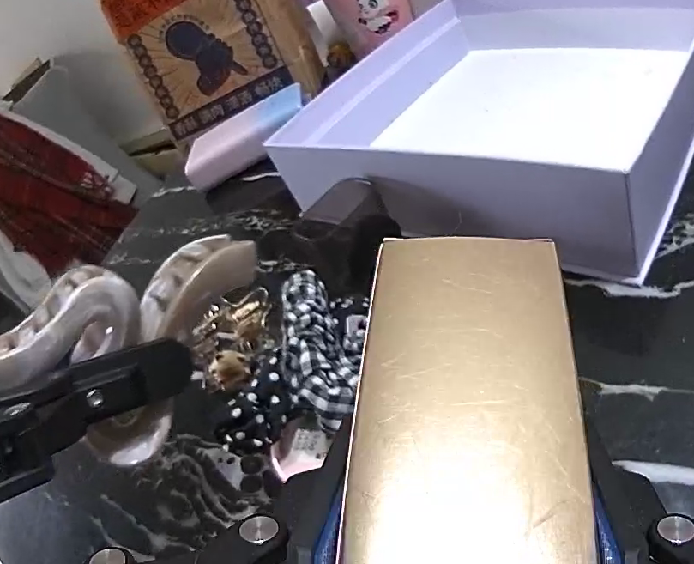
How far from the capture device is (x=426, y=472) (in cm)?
8.8

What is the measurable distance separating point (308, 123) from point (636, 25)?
9.61 inches

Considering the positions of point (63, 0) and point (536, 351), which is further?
point (63, 0)

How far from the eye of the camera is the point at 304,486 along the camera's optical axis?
92 mm

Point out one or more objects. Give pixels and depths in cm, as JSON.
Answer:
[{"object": "flat gold box", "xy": [469, 448], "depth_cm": 9.0}]

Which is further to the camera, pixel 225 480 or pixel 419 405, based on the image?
pixel 225 480

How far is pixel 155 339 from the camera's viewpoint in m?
0.170

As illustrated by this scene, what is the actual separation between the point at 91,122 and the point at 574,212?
1.108m

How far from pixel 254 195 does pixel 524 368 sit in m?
0.345

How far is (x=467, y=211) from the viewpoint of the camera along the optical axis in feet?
0.779

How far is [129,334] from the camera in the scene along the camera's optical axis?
0.541 feet

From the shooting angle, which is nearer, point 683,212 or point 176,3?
point 683,212

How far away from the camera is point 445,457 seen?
0.089 m

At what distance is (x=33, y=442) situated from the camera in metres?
0.110

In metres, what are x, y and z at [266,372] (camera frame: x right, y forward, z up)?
(-0.031, 0.196, -0.033)

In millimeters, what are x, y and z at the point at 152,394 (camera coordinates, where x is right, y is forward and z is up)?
(-65, 164, -36)

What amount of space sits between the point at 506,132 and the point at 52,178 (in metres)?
0.941

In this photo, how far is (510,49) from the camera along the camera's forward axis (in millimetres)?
398
